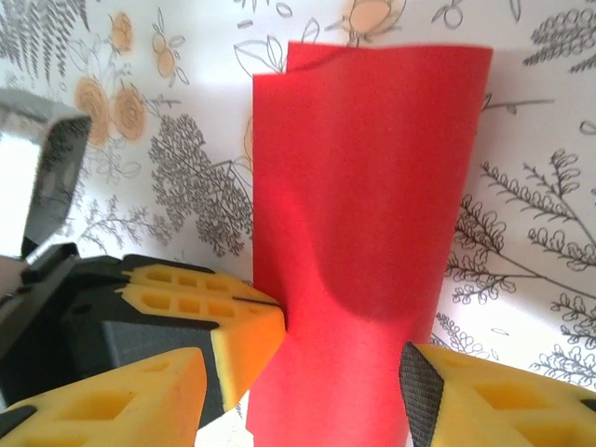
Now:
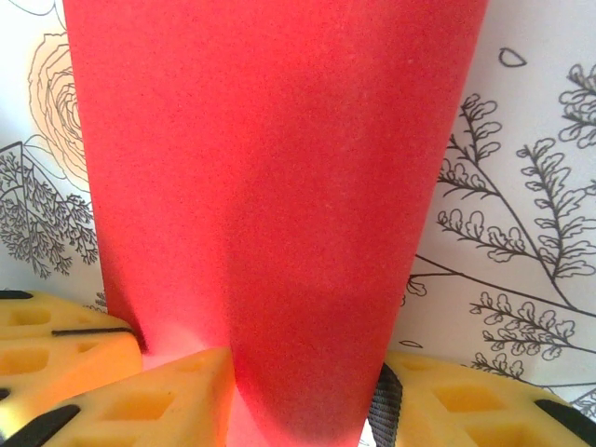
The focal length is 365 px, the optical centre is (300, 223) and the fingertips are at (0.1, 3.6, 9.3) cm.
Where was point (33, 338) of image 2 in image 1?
[222, 298]
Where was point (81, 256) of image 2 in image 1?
[251, 243]
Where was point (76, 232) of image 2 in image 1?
[252, 225]
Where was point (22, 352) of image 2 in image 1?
[218, 305]
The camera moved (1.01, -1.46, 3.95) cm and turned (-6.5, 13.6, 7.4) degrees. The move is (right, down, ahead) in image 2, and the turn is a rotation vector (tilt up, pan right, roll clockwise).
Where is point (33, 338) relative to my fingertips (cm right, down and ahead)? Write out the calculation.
Same point in image 1: (222, 298)
Lens distortion: small
Corrected for the turn = (222, 298) rotated by (6.5, -13.6, -7.4) degrees = (136, 276)
Shift in x = 136 - 33 = 103 px
Pixels from centre = 136 - 300 = -164 px
Depth = (focal length * move right - pixels from centre * move ahead) / shift = (365 * 1.01 - (-164) * 3.95) / 103 = (368.65 - (-647.8)) / 103 = 1016.45 / 103 = 9.9 cm
Right of the camera ~ -7.4 cm
Down from the camera ~ 3.2 cm
From the fingertips = (right, down, depth) - fingertips = (-7.4, 3.2, 9.9) - (0.1, 3.6, 9.3) = (-7.5, -0.4, 0.6) cm
Would closing now pinch that exact spot? no
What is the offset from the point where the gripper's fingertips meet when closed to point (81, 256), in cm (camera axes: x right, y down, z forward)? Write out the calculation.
Same point in image 1: (251, 243)
Lens distortion: small
Corrected for the turn = (251, 243) rotated by (6.5, -13.6, -7.4) degrees = (159, 214)
Shift in x = 159 - 81 = 78 px
Pixels from centre = 159 - 300 = -141 px
Depth = (focal length * move right - pixels from centre * move ahead) / shift = (365 * 1.01 - (-141) * 3.95) / 78 = (368.65 - (-556.95)) / 78 = 925.6 / 78 = 11.9 cm
Right of the camera = (x - centre x) * depth / focal length = (81 - 300) * 11.9 / 365 = -7.1 cm
Down from the camera = (y - centre y) * depth / focal length = (256 - 223) * 11.9 / 365 = 1.1 cm
From the fingertips = (right, down, depth) - fingertips = (-7.1, 1.1, 11.9) - (0.1, 3.6, 9.3) = (-7.2, -2.5, 2.6) cm
Would closing now pinch that exact spot? no
